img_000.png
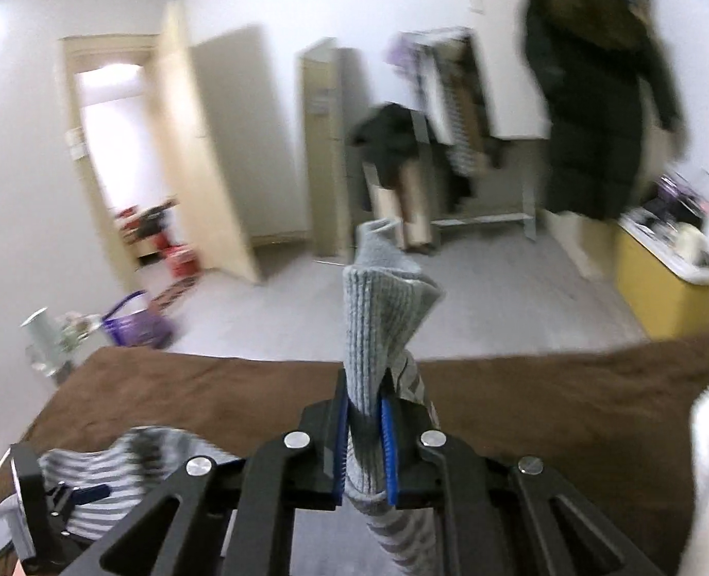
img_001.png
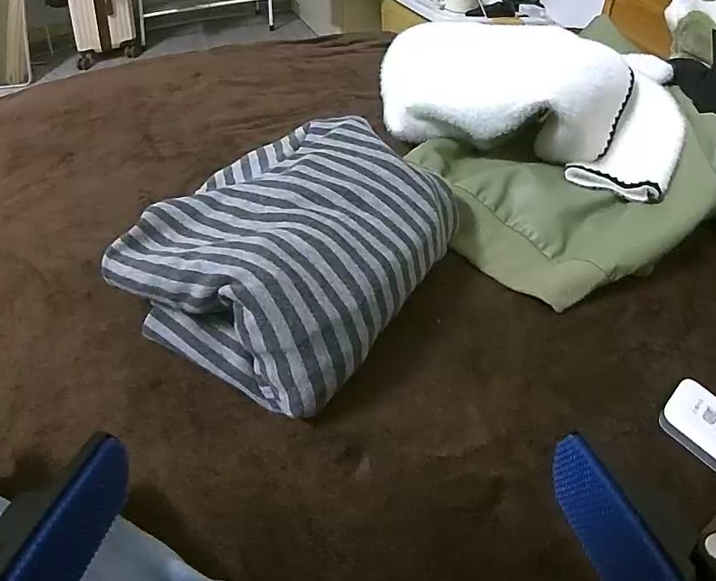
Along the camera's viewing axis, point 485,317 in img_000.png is 3.8 ft out.
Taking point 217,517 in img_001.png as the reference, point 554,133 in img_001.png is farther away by 0.6 ft.
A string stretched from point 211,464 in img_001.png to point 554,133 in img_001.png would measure 1.5 ft.
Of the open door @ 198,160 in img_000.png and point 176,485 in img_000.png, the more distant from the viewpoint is the open door @ 198,160 in img_000.png.
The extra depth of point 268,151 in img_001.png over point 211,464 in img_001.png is 0.6 ft.
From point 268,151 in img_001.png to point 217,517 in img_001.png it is 1.1 ft.
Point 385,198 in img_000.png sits 5.4 ft from the camera.
